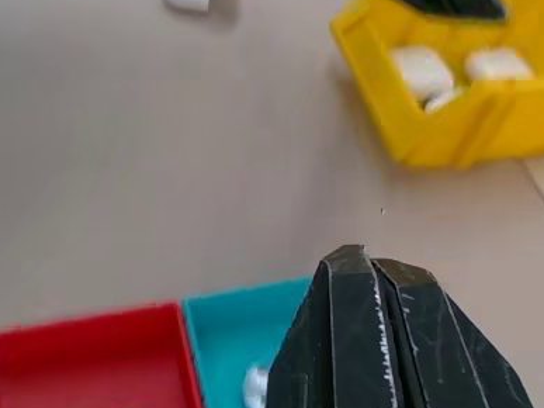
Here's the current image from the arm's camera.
Q: Which is farther from the spot the photo was taken from, the surface at 58,405 or the surface at 480,372?
A: the surface at 58,405
Q: Which is farther from the spot the photo was taken from, the surface at 512,109 or the surface at 93,338?
A: the surface at 512,109
Q: Which is farther from the spot the photo was taken from, the surface at 340,230 or the surface at 114,342?
A: the surface at 340,230
Q: From where this photo was taken, how far away is the surface at 211,329?
A: 0.251 m
